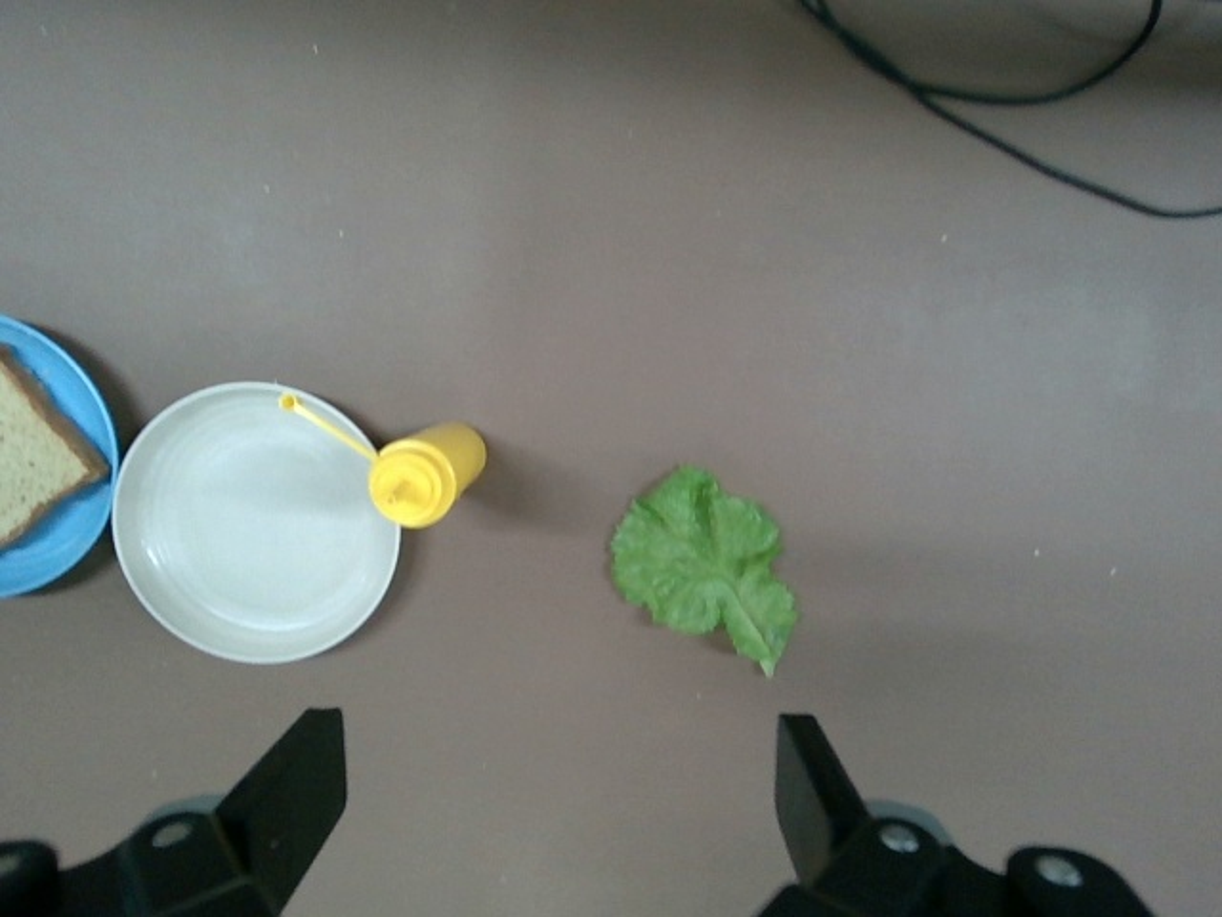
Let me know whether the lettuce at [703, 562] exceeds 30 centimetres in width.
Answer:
Nope
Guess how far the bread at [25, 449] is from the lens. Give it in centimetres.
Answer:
50.0 centimetres
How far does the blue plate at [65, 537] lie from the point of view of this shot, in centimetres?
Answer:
52.5 centimetres
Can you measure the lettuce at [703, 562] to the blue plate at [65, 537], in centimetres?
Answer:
46.0 centimetres
